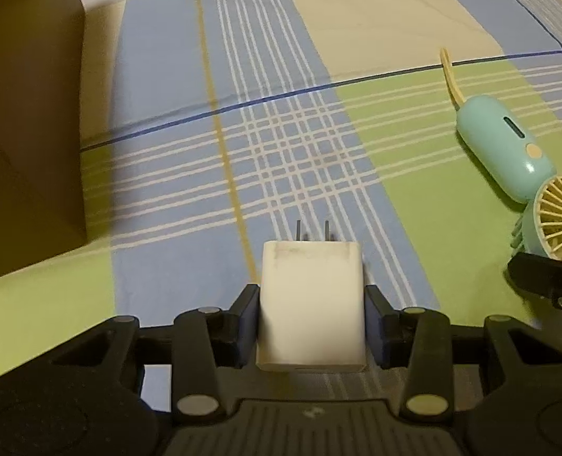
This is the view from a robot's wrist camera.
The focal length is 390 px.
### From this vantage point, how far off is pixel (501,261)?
6.9 inches

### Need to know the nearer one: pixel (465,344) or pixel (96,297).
pixel (465,344)

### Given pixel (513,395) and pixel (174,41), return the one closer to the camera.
pixel (513,395)

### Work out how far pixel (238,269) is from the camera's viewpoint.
7.2 inches

